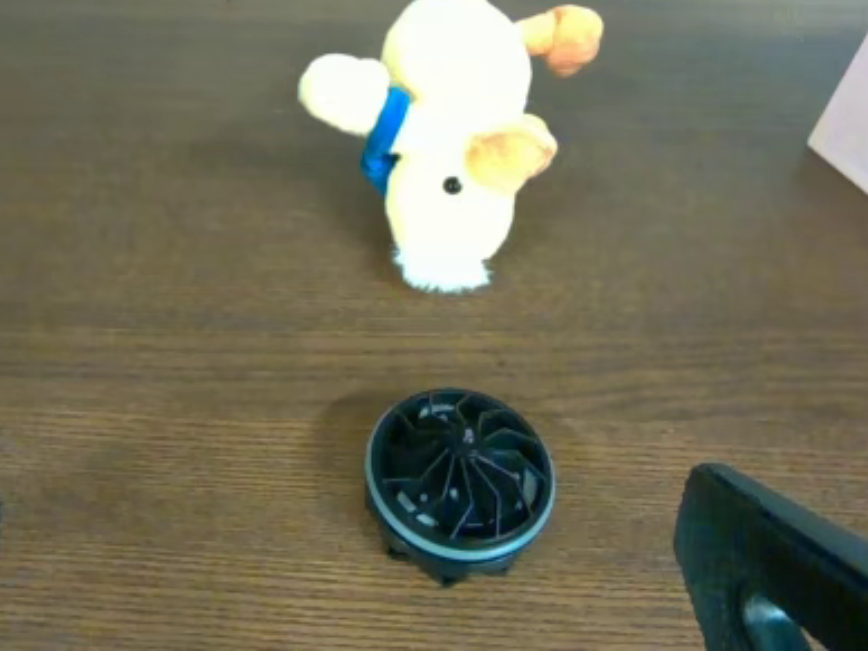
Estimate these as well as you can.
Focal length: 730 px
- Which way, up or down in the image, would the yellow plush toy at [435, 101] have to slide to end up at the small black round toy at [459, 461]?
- Down
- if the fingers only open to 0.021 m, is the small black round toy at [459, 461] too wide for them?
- Yes
